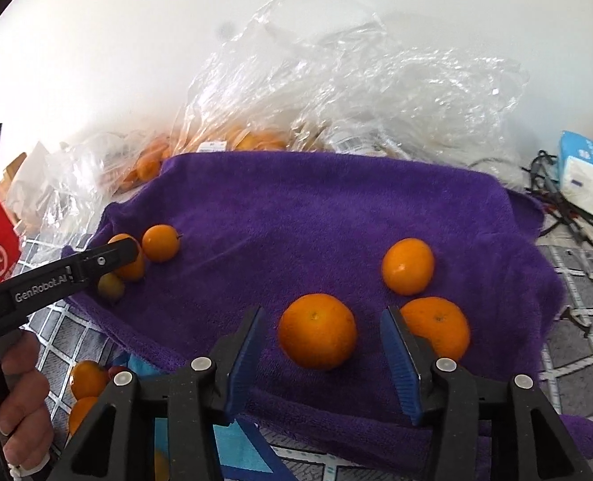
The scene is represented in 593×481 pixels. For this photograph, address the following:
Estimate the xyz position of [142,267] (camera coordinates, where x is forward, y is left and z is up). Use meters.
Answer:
(0.200, 0.128, -0.021)

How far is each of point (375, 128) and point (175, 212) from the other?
0.218 meters

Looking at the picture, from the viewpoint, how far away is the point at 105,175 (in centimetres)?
29.6

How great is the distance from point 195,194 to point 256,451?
0.802 ft

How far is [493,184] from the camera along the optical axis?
17.5cm

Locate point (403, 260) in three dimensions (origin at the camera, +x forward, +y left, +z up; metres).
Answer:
(0.147, -0.060, -0.011)

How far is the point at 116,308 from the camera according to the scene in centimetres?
18.1

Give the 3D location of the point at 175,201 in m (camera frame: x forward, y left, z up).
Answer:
(0.271, 0.129, 0.041)

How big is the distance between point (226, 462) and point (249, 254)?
5.68 inches

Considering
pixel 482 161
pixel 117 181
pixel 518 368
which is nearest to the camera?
pixel 518 368

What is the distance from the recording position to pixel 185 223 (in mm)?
249

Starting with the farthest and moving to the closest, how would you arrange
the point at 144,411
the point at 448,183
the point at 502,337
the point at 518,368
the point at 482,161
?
the point at 482,161 > the point at 448,183 > the point at 502,337 > the point at 518,368 > the point at 144,411

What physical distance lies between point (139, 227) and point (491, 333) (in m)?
0.297

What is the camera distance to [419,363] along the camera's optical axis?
0.071 metres

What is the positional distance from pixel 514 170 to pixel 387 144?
156 mm

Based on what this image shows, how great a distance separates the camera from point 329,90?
29.0cm

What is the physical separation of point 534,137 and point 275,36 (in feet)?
1.274

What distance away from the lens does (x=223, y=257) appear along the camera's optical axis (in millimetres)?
206

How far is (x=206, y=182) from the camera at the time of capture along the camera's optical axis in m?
0.280

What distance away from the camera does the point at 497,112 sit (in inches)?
8.54

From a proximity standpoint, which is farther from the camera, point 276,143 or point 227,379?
point 276,143

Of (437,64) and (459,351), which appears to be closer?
(459,351)

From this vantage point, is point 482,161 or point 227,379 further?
point 482,161
